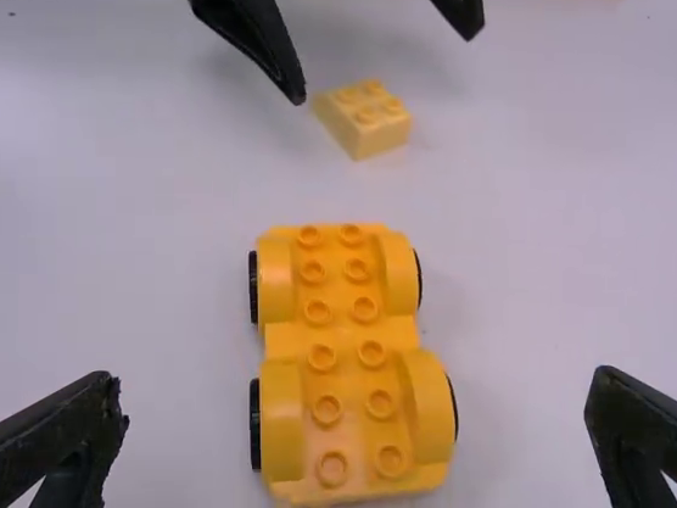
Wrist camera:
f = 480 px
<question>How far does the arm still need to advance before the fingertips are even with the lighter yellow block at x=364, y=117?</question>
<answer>15.6 centimeters</answer>
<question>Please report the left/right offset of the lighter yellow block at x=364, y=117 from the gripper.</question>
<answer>0.5 centimeters right</answer>
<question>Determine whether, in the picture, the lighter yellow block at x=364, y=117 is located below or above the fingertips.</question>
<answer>above</answer>
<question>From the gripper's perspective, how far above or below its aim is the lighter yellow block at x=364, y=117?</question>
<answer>1.8 centimeters up</answer>
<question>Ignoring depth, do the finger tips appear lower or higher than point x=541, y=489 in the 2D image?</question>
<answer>higher</answer>
